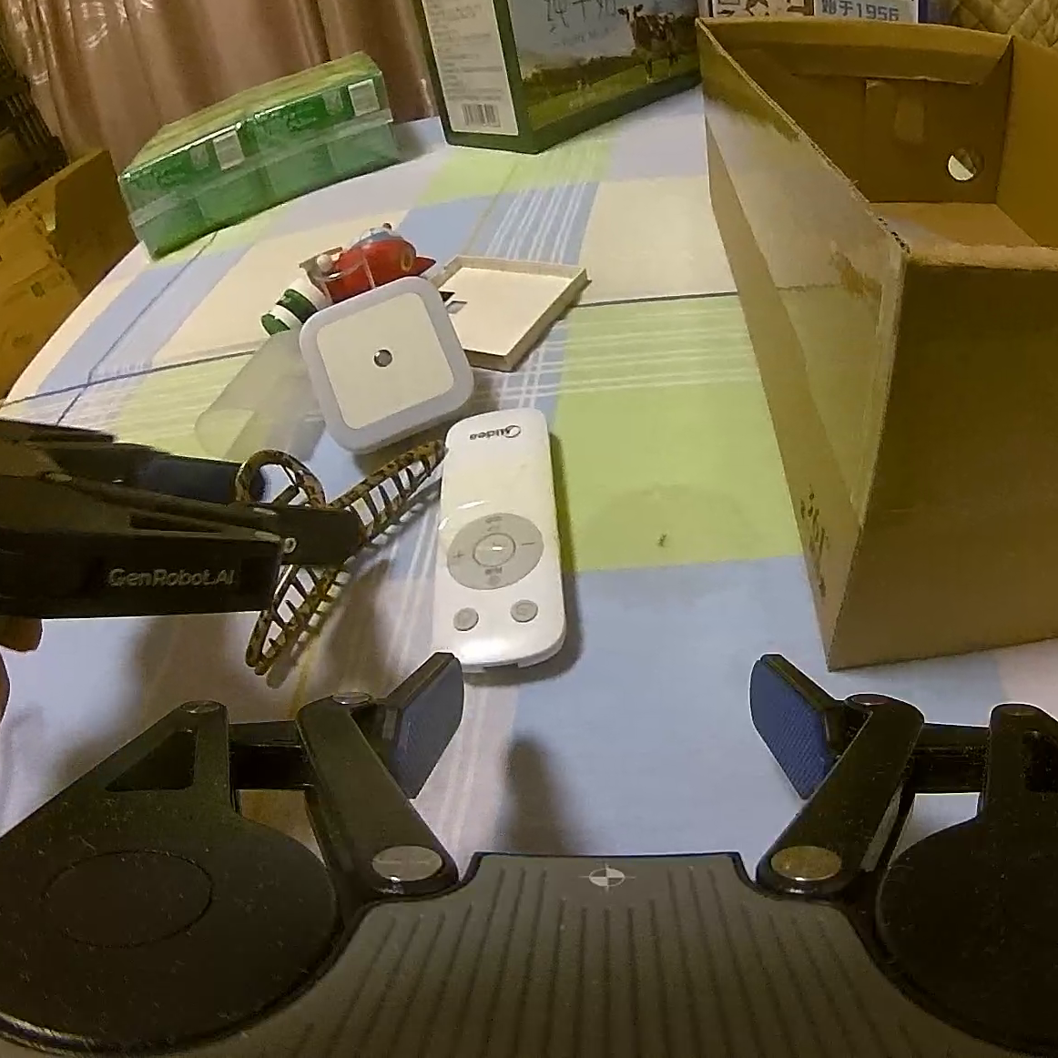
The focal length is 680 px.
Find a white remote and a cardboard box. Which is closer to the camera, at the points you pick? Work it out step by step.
White remote: at (498, 554), depth ≈ 21.5 cm
Cardboard box: at (1044, 324), depth ≈ 10.1 cm
Compare the depths: 10.1 < 21.5
Closer to the camera: cardboard box
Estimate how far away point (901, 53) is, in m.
0.316
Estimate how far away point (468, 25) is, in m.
0.457
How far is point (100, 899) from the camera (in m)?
0.041
